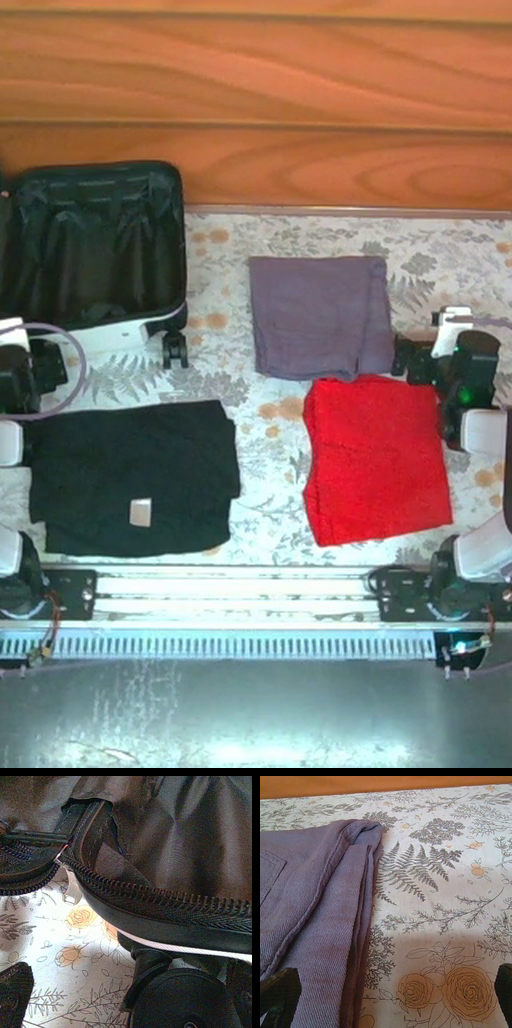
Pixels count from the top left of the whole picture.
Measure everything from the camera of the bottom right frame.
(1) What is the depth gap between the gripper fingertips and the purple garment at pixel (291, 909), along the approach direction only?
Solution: 8.5 cm
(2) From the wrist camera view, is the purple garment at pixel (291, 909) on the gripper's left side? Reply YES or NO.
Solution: YES
